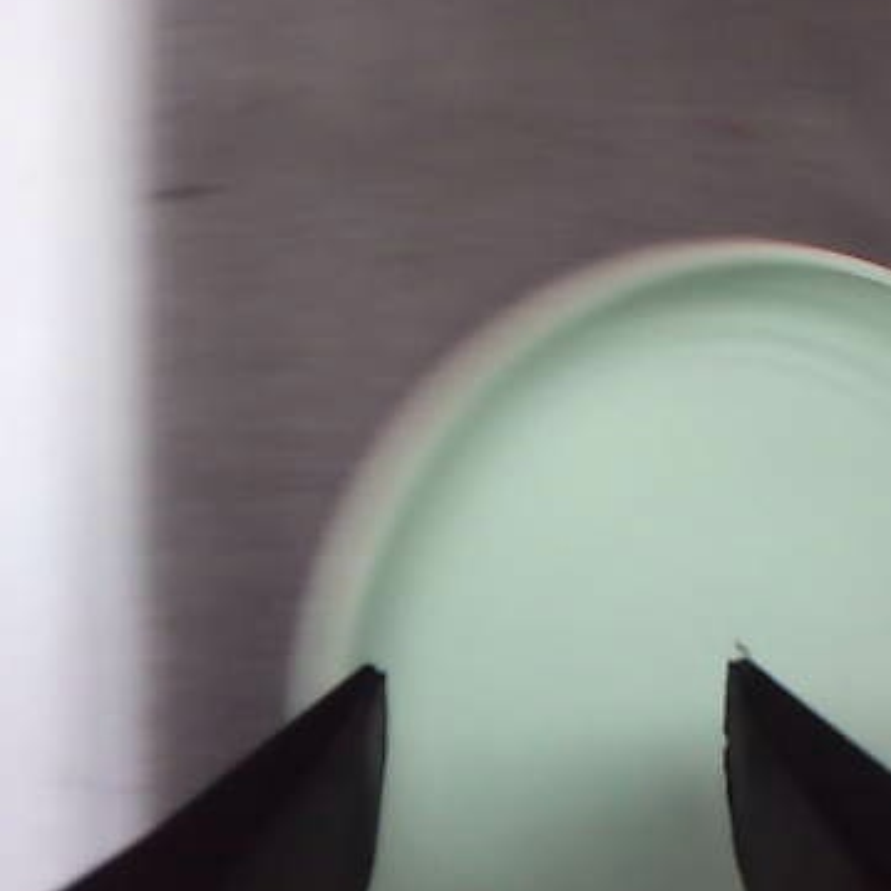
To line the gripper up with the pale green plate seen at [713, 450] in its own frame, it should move 3.9 centimetres to the right and 3.1 centimetres down.
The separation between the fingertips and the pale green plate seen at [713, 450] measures 15.8 centimetres.
